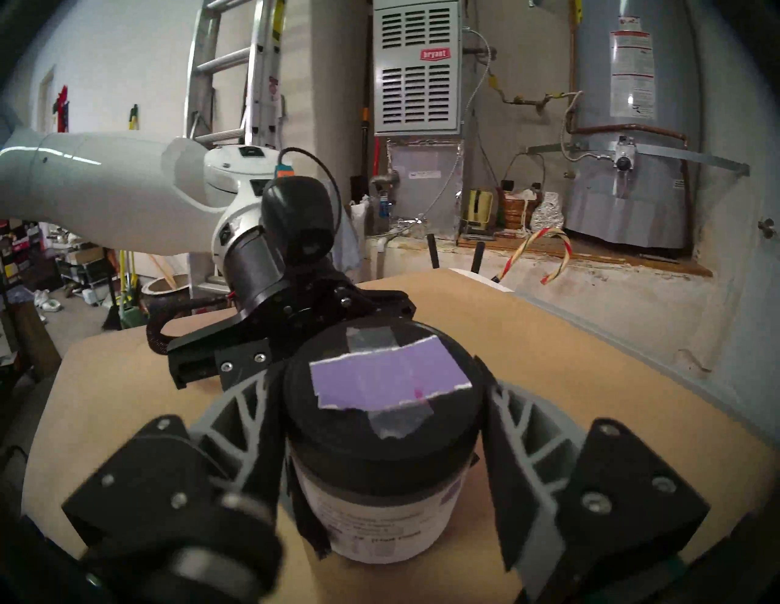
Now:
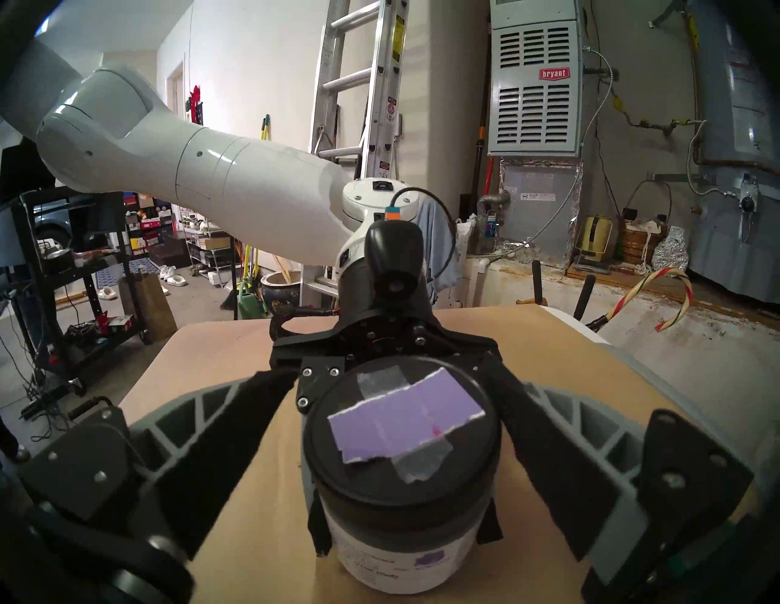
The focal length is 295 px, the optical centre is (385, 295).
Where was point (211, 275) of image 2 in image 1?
[86, 294]
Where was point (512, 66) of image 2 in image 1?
[394, 46]
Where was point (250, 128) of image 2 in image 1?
[117, 123]
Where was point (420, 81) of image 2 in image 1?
[302, 61]
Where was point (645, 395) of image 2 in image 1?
[561, 329]
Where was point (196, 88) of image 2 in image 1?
[64, 88]
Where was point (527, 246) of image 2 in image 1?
[419, 222]
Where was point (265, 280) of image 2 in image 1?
[146, 290]
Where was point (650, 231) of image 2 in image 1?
[527, 199]
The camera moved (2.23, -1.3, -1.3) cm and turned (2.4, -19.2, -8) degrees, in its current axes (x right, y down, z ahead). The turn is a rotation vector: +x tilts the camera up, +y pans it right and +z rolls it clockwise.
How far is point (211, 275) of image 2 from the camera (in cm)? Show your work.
In image 1: (86, 294)
Lens distortion: too large to triangulate
Depth by eye ≈ 278.6 cm
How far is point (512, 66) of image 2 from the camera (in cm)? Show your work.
In image 1: (394, 46)
Lens distortion: too large to triangulate
Depth by eye ≈ 101.5 cm
